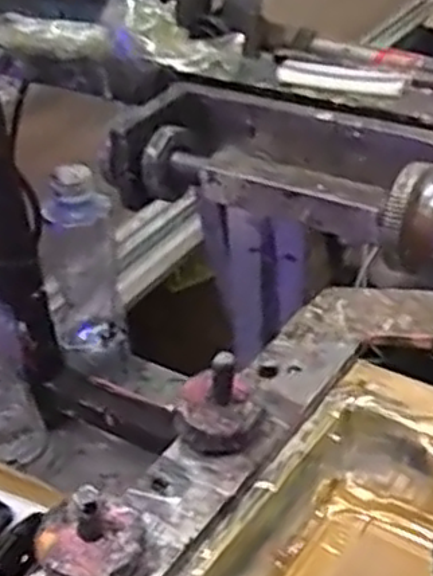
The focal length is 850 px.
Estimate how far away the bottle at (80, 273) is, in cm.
73.2
